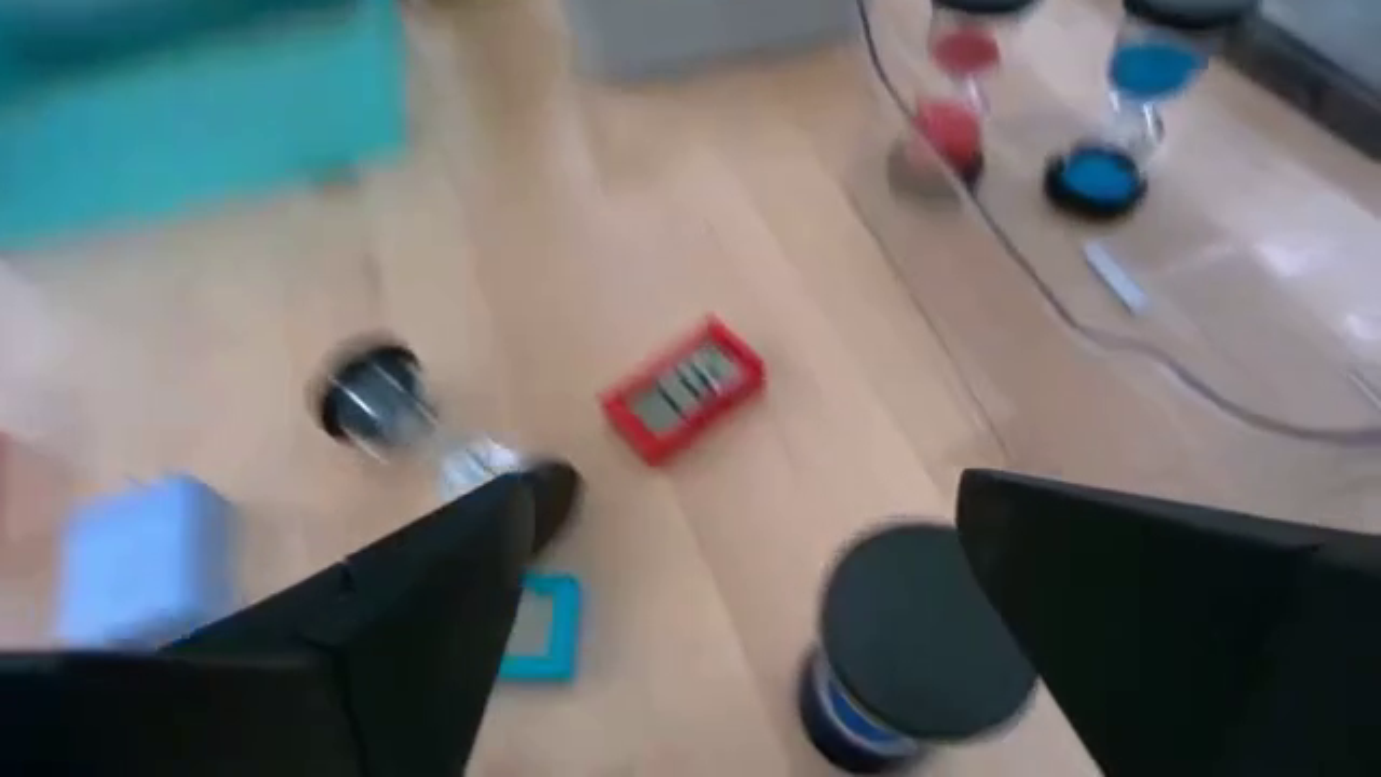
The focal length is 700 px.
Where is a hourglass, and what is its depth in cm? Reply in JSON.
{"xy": [918, 646], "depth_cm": 14.5}
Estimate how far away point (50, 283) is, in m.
0.37
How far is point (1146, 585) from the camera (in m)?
0.07
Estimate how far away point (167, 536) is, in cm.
25.0
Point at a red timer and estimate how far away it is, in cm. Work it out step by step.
Position in the image: (685, 389)
Endpoints: (622, 437), (747, 345)
Span in pixels = sqrt((747 - 622)**2 + (437 - 345)**2) = 155 px
Real span ~ 6.5 cm
Depth = focal length * real span / span in pixels = 700 * 6.5 / 155 = 29.4 cm
